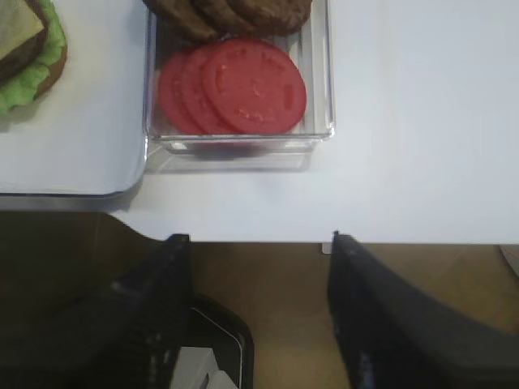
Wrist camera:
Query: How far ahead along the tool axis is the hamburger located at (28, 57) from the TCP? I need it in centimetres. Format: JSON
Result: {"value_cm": 20.8}
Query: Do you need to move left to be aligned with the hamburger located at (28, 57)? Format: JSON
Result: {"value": true}
